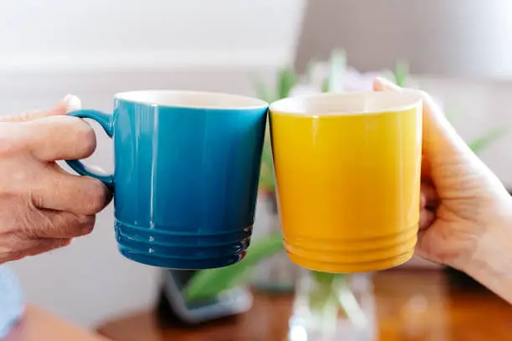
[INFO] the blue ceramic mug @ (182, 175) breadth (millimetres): 99
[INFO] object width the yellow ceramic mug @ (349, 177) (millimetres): 79
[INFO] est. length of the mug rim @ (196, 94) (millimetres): 92
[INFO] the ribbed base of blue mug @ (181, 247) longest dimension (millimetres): 74
